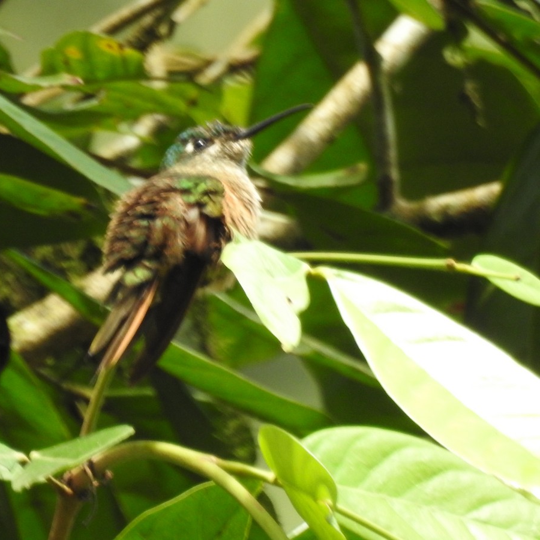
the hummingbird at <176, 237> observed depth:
37 cm
